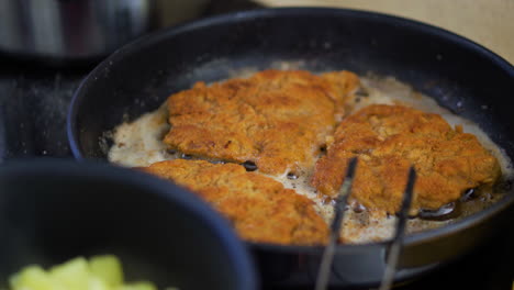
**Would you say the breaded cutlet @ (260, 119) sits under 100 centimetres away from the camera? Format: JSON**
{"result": true}

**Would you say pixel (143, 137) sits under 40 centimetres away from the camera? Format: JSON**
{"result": false}

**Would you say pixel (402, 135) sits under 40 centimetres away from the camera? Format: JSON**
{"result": false}

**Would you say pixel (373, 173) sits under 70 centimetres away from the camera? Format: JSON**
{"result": true}

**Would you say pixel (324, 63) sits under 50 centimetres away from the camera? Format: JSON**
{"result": false}

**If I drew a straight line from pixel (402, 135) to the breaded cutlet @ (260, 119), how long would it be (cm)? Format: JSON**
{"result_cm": 9.4}

